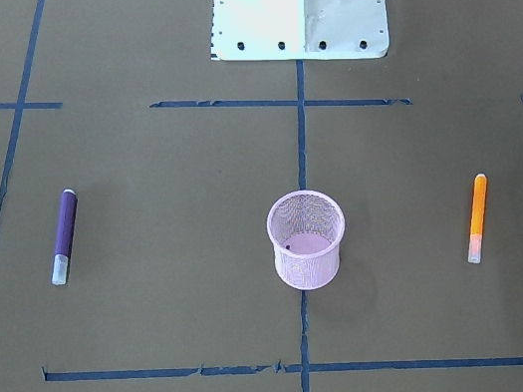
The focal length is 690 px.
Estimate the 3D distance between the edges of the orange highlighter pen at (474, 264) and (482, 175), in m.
0.131
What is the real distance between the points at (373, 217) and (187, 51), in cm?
38.8
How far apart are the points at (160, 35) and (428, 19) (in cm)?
41.2
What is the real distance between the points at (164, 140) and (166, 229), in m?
0.142
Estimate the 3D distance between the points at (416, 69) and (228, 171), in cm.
32.5
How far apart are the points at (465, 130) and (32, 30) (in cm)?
66.0
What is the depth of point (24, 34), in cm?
102.1
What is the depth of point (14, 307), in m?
0.851
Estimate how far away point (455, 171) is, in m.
0.962
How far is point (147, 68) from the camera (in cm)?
101.4
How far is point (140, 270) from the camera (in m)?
0.881
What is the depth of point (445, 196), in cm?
94.3
